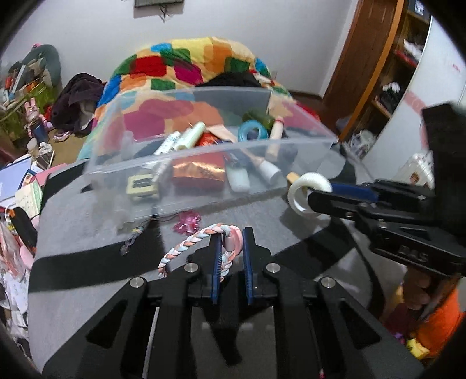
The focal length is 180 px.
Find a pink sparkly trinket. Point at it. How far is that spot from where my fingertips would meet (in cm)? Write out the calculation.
Where the fingertips would meet: at (232, 235), depth ≈ 13.1 cm
Pink sparkly trinket: at (188, 223), depth ≈ 16.2 cm
Ahead = object depth - fingertip depth = 16.2 - 13.1 = 3.1 cm
Right of the fingertips ≈ -4.2 cm
Down from the fingertips ≈ -0.2 cm
Distance = sqrt(ahead^2 + right^2 + down^2) = sqrt(3.1^2 + (-4.2)^2 + (-0.2)^2) = 5.2 cm
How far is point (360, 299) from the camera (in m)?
0.122
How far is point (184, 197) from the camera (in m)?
0.160
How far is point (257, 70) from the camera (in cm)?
81.4
